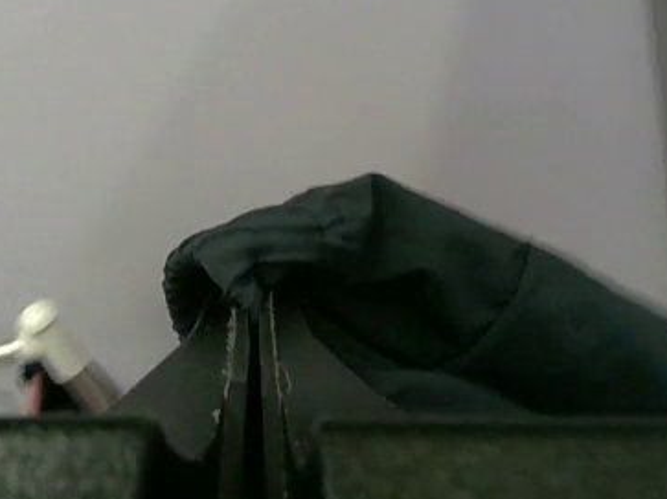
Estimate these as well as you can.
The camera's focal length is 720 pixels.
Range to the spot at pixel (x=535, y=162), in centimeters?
approx. 81.8 cm

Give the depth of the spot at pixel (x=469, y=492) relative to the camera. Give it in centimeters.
approx. 3.4 cm

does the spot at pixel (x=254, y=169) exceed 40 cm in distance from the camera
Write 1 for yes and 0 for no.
1

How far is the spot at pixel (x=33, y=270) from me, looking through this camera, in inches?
approx. 33.0 in

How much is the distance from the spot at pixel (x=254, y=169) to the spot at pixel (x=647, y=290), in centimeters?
approx. 50.8 cm

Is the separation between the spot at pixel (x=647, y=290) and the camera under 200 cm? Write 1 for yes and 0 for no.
1

